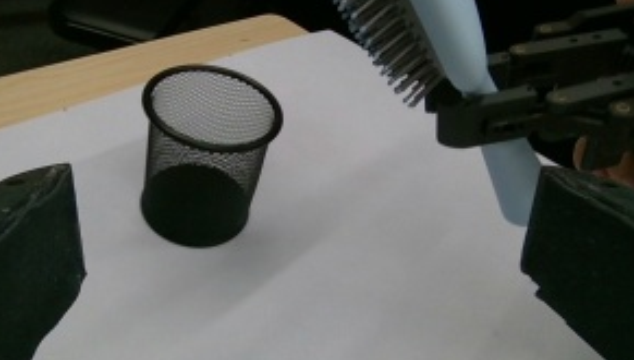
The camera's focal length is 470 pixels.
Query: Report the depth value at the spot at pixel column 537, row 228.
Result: About 9.4 cm.
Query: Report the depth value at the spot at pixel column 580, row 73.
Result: About 24.0 cm.
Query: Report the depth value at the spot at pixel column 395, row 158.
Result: About 48.6 cm.
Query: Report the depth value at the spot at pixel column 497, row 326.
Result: About 36.6 cm.
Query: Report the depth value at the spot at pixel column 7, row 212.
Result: About 6.7 cm.
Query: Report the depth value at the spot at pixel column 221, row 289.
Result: About 31.6 cm.
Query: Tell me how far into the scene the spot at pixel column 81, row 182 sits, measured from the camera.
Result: About 34.6 cm.
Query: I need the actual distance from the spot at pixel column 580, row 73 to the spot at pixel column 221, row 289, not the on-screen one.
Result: About 24.1 cm.
